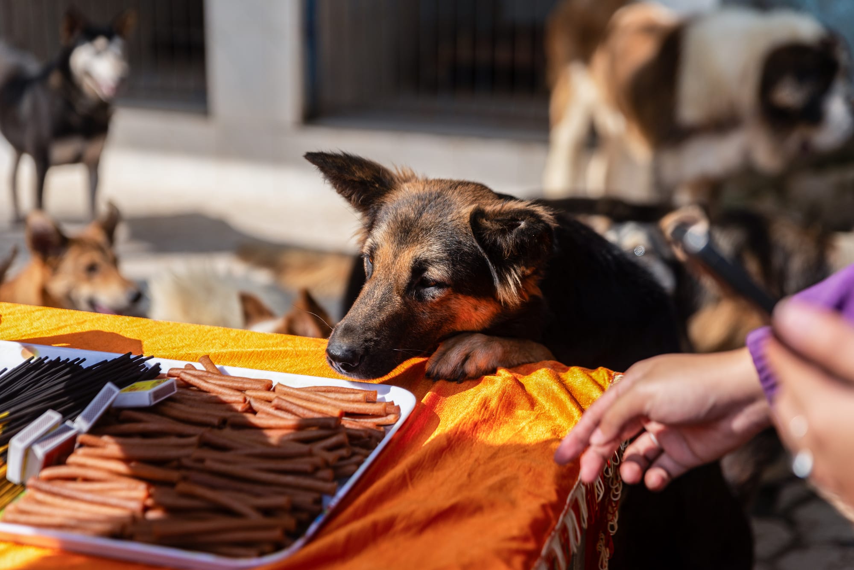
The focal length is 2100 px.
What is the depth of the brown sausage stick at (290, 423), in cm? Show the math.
Endpoints: (226, 420), (339, 424)
Actual size ≈ 9.3 cm
Size in the image = √((339 - 226)² + (424 - 420)²) = 113 px
Distance = focal length · actual size / size in the image = 2100 · 9.3 / 113 = 172.8 cm
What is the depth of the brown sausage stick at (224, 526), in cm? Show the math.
Endpoints: (132, 528), (296, 528)
Actual size ≈ 12.4 cm
Size in the image = 296 - 132 = 164 px
Distance = focal length · actual size / size in the image = 2100 · 12.4 / 164 = 158.8 cm
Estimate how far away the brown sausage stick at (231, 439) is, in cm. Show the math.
Endpoints: (199, 436), (265, 446)
Actual size ≈ 5.4 cm
Size in the image = √((265 - 199)² + (446 - 436)²) = 67 px
Distance = focal length · actual size / size in the image = 2100 · 5.4 / 67 = 169.3 cm
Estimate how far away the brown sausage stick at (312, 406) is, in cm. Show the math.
Endpoints: (273, 399), (342, 417)
Actual size ≈ 5.9 cm
Size in the image = √((342 - 273)² + (417 - 399)²) = 71 px
Distance = focal length · actual size / size in the image = 2100 · 5.9 / 71 = 174.5 cm
